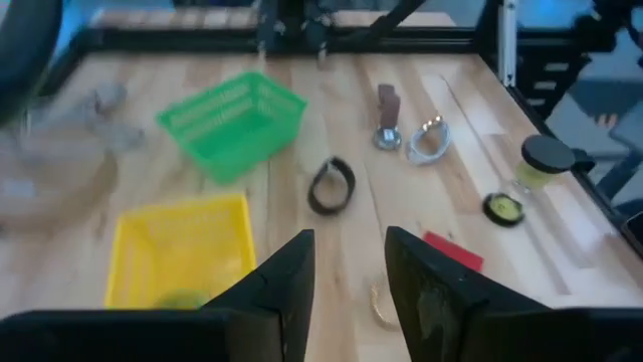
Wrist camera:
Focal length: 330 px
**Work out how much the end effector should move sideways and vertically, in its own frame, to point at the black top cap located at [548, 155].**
The gripper should go 20.1 cm right and 2.3 cm down.

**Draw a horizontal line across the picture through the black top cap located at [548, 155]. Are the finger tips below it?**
Yes.

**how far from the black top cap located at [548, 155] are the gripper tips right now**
I'd put it at 28.4 cm.

